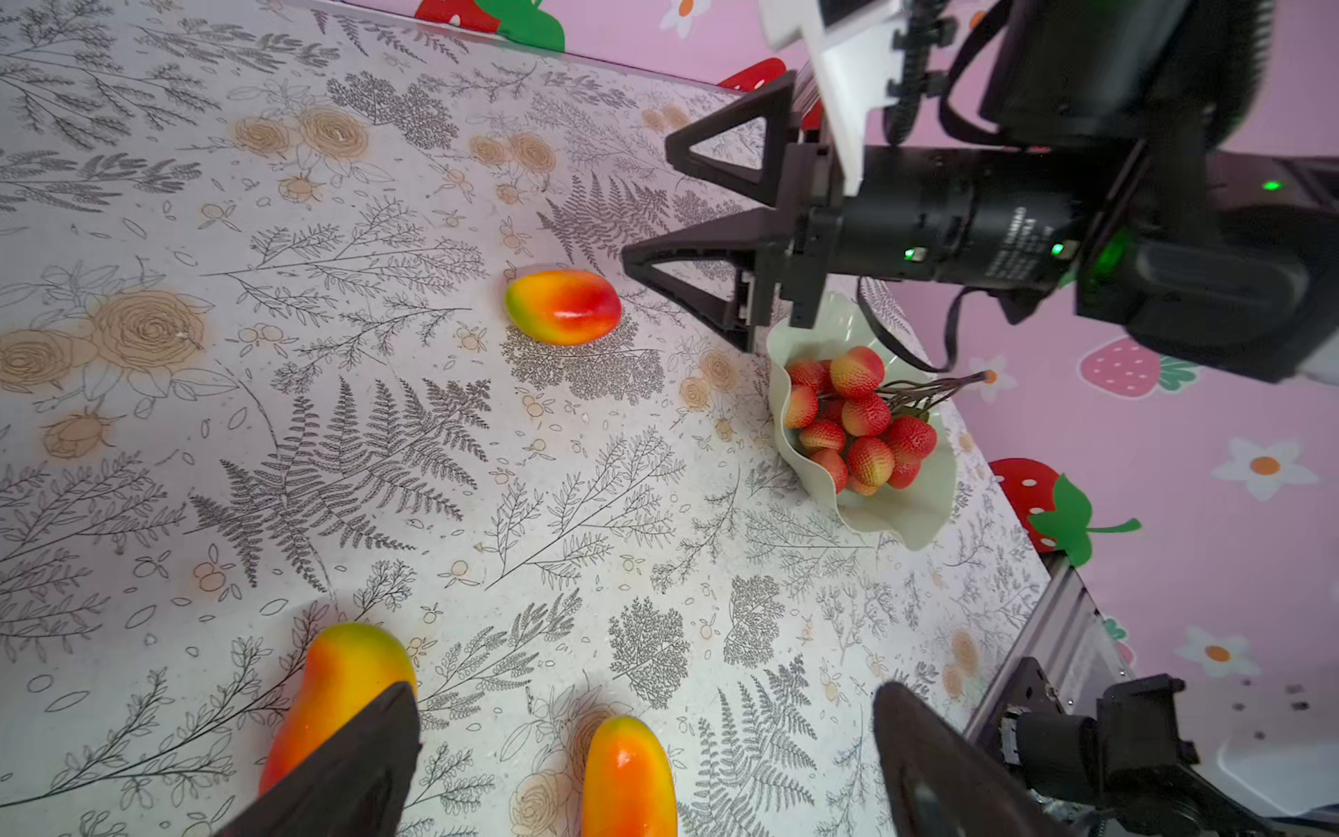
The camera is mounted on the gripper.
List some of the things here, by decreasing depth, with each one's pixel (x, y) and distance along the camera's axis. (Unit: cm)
- light green bowl: [916, 513], 41.2 cm
- red yellow mango: [629, 791], 23.4 cm
- red yellow mango: [348, 665], 19.9 cm

